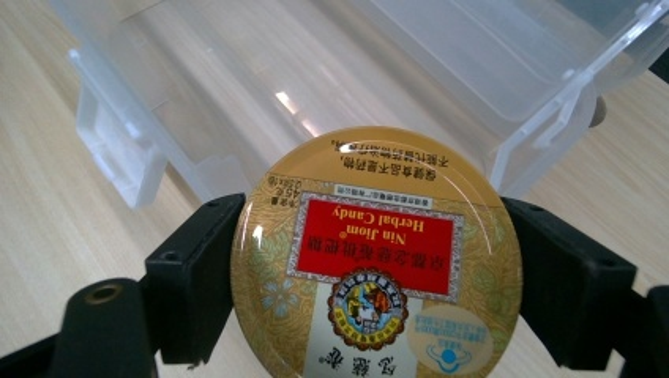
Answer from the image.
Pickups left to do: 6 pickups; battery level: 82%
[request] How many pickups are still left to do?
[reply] 6 pickups
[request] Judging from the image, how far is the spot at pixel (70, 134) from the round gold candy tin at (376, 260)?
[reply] 28.3 cm
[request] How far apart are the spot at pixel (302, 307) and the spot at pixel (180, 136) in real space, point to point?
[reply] 22.8 cm
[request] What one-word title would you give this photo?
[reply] Grasped
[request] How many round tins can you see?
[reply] Just one
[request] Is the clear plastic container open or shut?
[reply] The clear plastic container is open.
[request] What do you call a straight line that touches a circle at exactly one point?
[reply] It is called a tangent.
